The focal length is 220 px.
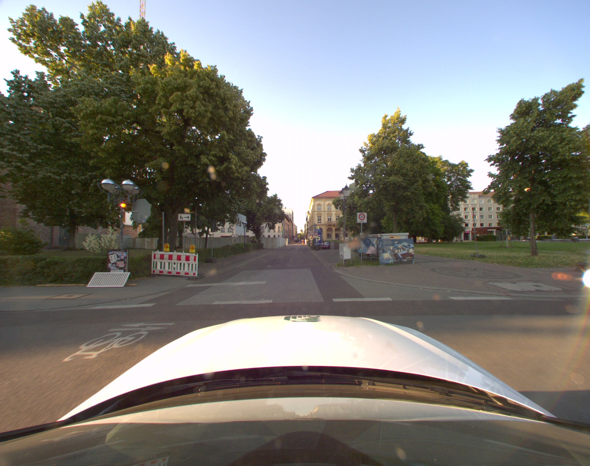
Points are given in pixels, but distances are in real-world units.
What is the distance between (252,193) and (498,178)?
54.2ft

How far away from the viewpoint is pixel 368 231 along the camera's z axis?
155 feet

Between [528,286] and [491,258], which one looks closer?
[528,286]

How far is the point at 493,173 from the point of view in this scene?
1522 centimetres

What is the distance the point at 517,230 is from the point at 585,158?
542cm

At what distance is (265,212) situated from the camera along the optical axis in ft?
111

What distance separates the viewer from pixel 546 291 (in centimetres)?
640

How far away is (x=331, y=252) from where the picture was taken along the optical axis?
26.7 m

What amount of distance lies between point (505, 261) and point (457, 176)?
132 ft

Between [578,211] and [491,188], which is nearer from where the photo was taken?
[578,211]

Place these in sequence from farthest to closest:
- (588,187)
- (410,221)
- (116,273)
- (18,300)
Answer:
(410,221)
(588,187)
(116,273)
(18,300)

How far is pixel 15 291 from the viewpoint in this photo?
7.11m

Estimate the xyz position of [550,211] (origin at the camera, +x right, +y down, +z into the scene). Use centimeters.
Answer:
(1483, -120, 1302)

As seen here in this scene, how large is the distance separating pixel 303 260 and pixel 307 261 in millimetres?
743

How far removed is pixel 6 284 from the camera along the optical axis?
7.80m

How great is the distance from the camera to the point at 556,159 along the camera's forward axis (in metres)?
11.3

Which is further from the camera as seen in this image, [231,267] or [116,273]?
[231,267]

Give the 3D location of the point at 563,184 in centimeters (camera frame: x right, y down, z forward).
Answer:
(1357, -238, 1134)

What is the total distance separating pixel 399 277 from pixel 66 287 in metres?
11.9

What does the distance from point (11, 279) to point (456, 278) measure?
16.2 metres

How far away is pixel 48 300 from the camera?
6.13m

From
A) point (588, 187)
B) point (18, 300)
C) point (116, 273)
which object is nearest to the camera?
point (18, 300)

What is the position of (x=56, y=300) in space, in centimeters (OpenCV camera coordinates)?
(-667, 187, 608)
